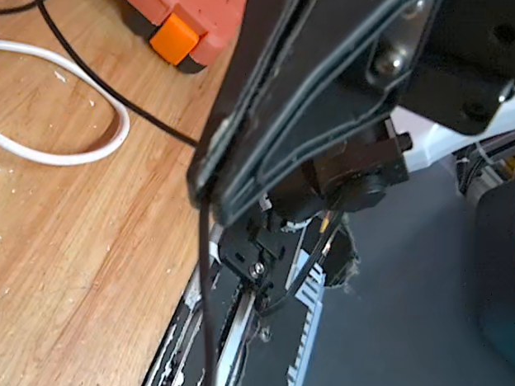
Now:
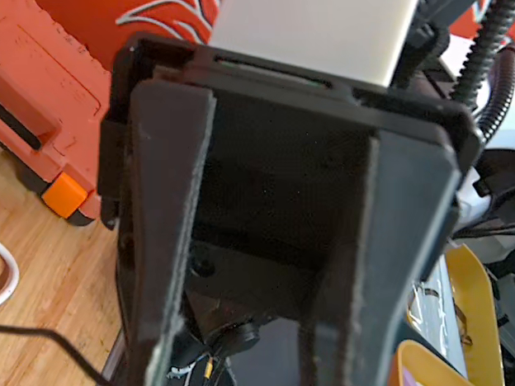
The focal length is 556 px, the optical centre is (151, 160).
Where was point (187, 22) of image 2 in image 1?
out of view
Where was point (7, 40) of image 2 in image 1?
out of view
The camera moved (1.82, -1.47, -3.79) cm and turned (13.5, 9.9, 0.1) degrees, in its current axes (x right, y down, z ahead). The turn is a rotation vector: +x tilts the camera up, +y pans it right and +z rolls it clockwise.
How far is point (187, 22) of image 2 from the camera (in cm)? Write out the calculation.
Same point in image 1: out of view, so can't triangulate
Depth by eye ≈ 74.4 cm
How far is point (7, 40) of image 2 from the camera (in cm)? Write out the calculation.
Same point in image 1: out of view, so can't triangulate
Depth by eye ≈ 59.9 cm
